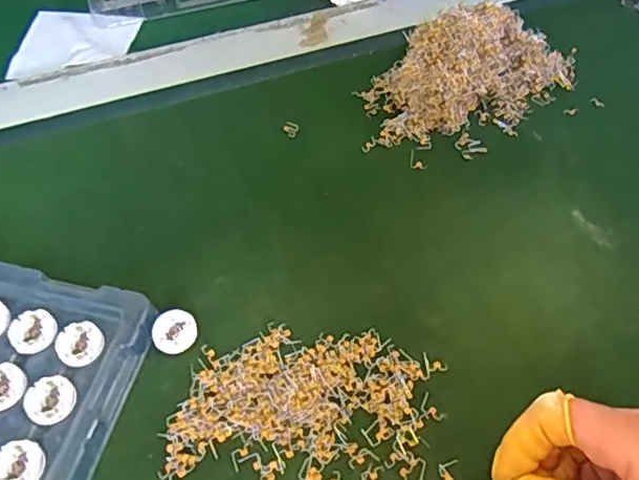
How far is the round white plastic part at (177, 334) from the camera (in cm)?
32.7
